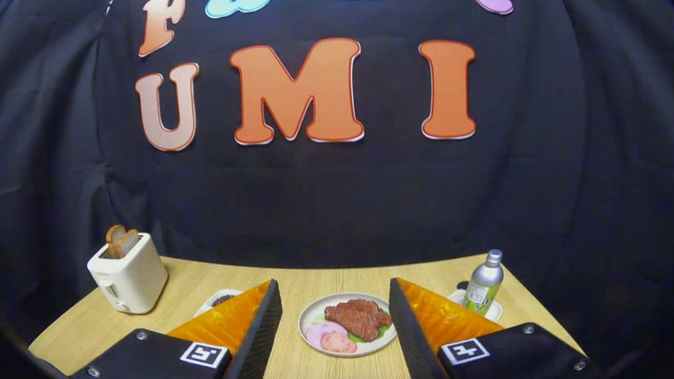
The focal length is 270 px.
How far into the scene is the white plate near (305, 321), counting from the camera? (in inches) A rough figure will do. 20
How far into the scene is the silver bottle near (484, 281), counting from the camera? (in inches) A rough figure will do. 17
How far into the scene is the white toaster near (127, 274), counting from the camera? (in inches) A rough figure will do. 18
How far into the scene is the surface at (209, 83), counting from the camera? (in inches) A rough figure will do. 29
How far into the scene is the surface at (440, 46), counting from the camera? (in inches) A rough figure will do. 25
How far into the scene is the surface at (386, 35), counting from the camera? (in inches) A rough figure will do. 25
